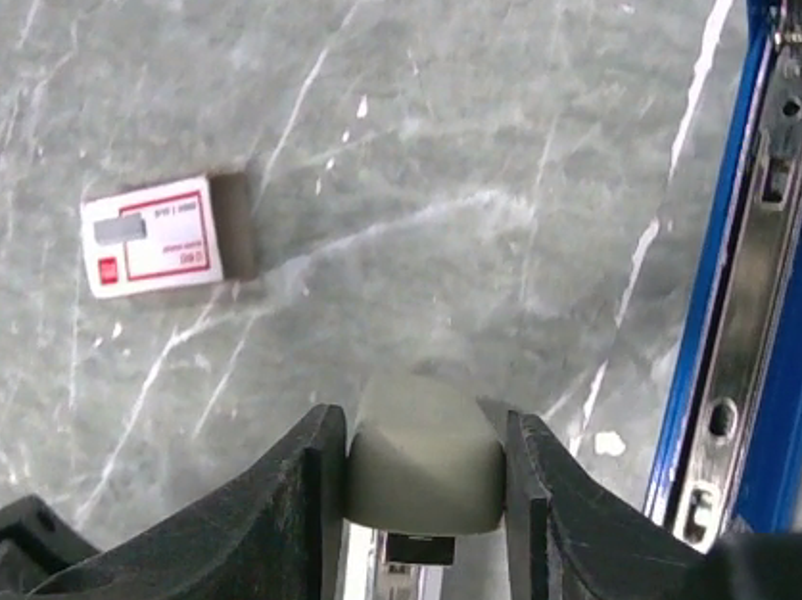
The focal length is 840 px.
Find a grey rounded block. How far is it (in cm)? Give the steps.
Location: (426, 449)
Opposite edges: (421, 533), (434, 380)
Span in pixels = √((434 − 421)² + (533 − 380)²) = 154 px
Actual span ≈ 2.5 cm
Depth = focal length × actual span / span in pixels = 840 × 2.5 / 154 = 13.6 cm
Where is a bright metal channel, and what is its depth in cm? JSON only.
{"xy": [789, 112], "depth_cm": 17.9}
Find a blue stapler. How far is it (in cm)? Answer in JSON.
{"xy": [766, 300], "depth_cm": 18.4}
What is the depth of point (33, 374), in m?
0.363
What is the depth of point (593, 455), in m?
0.238
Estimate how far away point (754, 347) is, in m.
0.186
